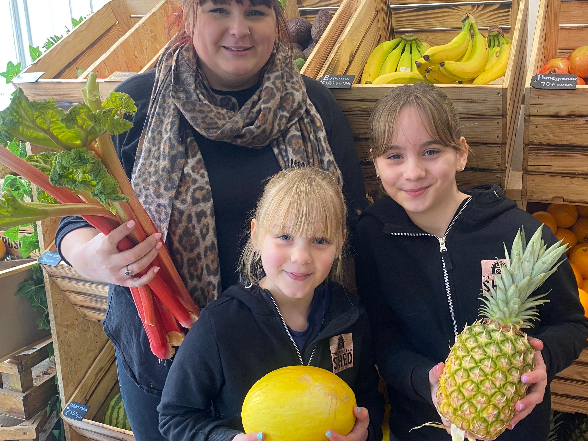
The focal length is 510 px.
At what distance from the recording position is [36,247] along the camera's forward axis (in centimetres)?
259

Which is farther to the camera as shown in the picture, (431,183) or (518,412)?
(431,183)

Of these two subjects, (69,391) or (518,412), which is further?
(69,391)

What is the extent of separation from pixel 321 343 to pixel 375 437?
10.8 inches

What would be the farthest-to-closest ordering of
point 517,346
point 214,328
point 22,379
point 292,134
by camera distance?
point 22,379
point 292,134
point 214,328
point 517,346

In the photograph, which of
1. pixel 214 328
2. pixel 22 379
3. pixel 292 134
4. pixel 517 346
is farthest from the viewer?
pixel 22 379

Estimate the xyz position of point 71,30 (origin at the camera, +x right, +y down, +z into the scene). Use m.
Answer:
(-1.21, -1.04, 2.83)

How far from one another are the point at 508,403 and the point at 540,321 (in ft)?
1.40

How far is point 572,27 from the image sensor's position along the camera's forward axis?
7.58 feet

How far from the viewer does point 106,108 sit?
1.09 m

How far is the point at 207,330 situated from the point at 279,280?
22 centimetres

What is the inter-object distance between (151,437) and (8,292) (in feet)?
4.34

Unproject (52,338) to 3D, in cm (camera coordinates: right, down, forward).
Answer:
(-116, 57, 255)

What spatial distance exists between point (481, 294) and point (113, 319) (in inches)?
41.6

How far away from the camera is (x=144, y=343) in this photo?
4.77 ft

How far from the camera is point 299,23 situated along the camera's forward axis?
2.35 metres

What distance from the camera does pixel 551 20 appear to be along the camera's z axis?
2231mm

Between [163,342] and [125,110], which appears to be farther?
[163,342]

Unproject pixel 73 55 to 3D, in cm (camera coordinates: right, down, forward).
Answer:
(-109, -82, 258)

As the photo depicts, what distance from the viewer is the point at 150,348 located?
146 cm

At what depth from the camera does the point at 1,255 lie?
9.10 feet

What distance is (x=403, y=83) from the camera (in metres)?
1.78

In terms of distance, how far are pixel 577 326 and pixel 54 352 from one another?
7.74 feet
